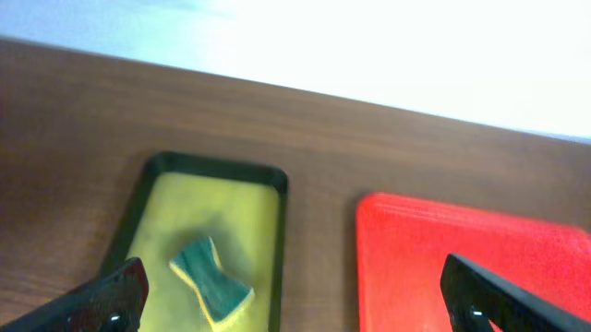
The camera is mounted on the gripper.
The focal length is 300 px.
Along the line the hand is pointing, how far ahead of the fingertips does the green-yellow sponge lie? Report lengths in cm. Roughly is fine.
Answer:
16cm ahead.
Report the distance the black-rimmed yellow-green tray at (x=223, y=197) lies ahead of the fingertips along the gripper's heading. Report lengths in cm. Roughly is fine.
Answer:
Still 29cm.
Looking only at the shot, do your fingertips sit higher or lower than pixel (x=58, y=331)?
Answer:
The fingertips are higher in the shot.
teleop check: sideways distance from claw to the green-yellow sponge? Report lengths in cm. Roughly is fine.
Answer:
Best guess: 9cm to the left.
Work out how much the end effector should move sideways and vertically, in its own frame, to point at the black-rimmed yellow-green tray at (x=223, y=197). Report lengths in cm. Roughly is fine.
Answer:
Move 10cm to the left and 15cm down.
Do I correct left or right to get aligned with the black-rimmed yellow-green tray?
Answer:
From what I can see, left.
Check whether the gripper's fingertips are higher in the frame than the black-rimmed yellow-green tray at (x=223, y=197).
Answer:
No.
